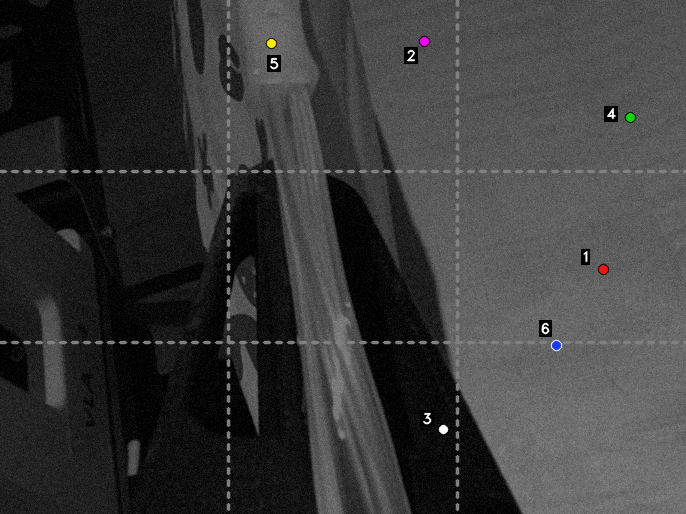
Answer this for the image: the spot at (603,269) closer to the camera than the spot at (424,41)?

yep

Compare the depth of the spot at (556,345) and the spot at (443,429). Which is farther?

the spot at (556,345)

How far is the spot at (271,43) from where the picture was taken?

10.9 cm

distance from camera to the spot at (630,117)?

31.4 cm

